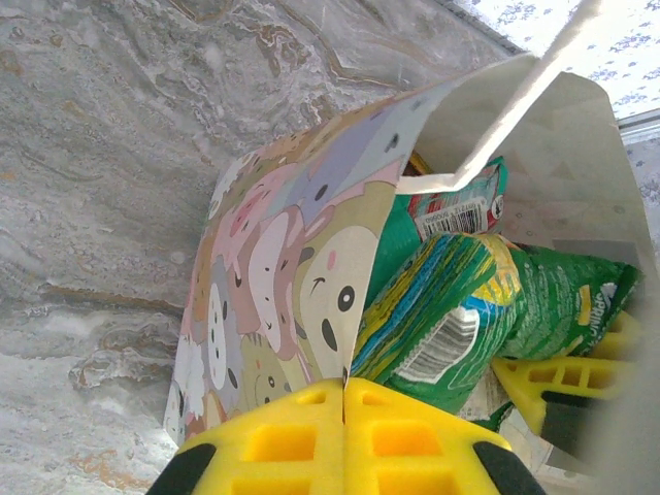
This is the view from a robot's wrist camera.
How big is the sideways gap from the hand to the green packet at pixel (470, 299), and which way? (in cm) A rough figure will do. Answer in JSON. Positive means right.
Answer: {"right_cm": 5}
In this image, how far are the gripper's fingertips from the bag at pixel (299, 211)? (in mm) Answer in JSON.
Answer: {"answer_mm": 73}
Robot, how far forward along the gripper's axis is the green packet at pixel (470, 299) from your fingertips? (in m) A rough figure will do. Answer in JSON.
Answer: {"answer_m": 0.05}
